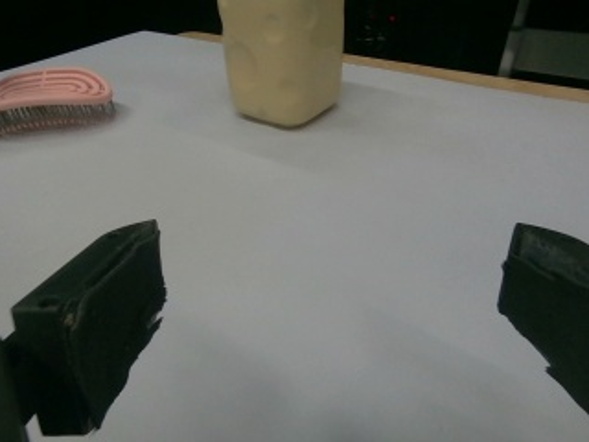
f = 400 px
<question>Give me the depth of the spot at (133,417).</question>
<answer>15.3 cm</answer>
<question>How far does the camera sit from the spot at (131,83)?</question>
<answer>45.5 cm</answer>
<question>The spot at (442,54) closer than the spot at (107,354)?</question>
<answer>No</answer>
<question>how much further is the spot at (352,282) than the spot at (323,389) from the cam</question>
<answer>4.4 cm</answer>
<question>Checking: how far is the spot at (199,120) from my camera right now?</question>
<answer>36.8 cm</answer>
